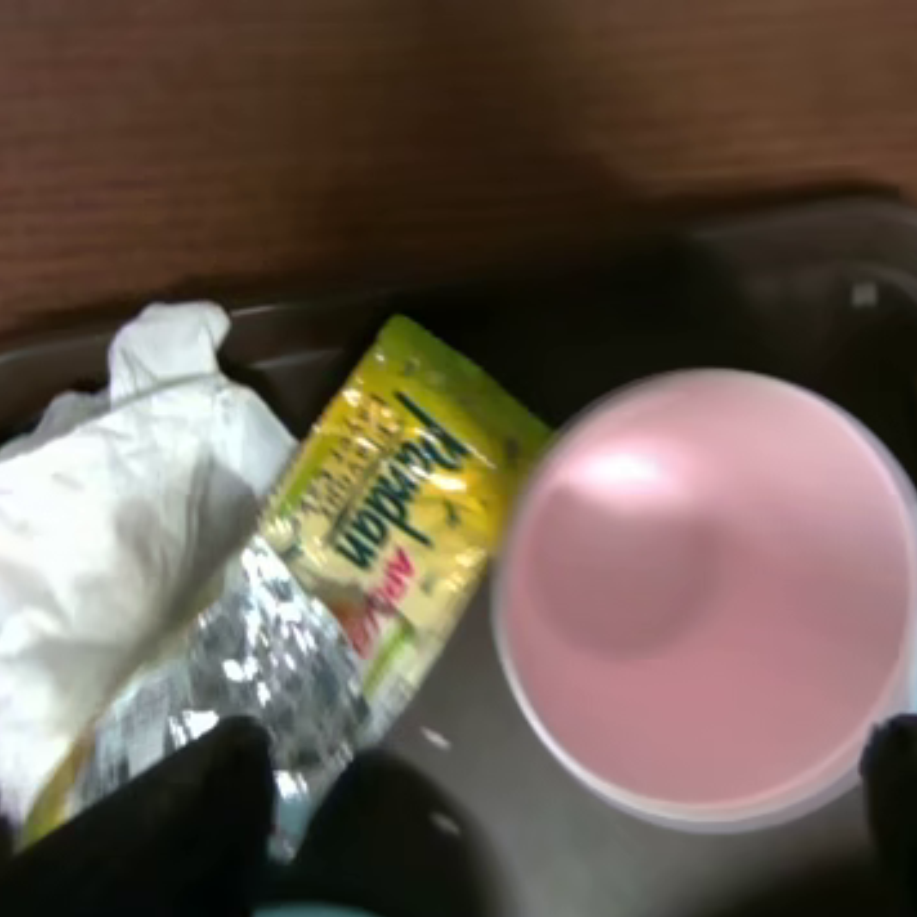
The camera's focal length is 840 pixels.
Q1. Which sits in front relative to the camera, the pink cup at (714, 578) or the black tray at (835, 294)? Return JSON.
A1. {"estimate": "pink cup"}

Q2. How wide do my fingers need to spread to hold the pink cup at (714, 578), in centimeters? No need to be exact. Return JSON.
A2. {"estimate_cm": 7}

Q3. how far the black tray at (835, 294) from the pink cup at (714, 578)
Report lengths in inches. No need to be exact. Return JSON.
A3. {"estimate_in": 4}

